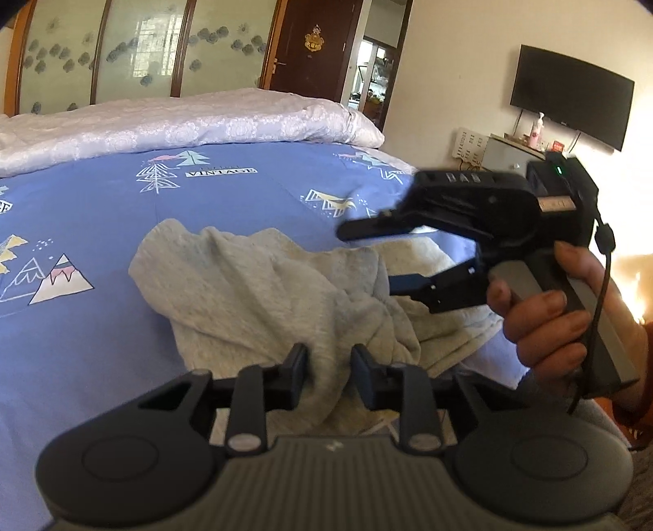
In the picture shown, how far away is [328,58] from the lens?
2198mm

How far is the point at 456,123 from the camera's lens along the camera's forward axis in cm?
162.0

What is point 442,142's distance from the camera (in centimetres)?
174.2

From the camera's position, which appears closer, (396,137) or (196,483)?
(196,483)

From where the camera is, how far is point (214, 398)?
0.286ft

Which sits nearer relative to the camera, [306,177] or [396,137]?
[306,177]

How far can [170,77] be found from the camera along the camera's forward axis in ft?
4.93

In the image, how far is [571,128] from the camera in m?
0.96

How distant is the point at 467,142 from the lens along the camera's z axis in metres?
1.56

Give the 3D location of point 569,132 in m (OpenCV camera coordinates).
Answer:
(1.144, -0.707, 1.028)

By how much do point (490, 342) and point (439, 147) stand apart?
72.36 inches

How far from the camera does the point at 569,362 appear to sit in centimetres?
12.7

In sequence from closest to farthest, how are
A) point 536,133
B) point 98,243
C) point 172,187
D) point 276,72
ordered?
point 98,243 → point 172,187 → point 536,133 → point 276,72

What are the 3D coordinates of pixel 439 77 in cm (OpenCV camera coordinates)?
(69.7, -133.7, 162.3)

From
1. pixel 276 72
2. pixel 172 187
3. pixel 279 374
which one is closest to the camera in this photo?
pixel 279 374

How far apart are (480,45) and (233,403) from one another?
2.12 metres

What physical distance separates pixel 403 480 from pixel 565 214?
181 millimetres

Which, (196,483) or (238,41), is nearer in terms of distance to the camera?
(196,483)

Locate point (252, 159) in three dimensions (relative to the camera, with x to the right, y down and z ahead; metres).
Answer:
(-0.206, -0.293, 0.698)

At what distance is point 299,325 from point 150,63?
2.25m

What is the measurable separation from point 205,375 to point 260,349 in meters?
0.07

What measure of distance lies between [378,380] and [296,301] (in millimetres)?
72

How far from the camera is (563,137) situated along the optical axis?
1.06 m
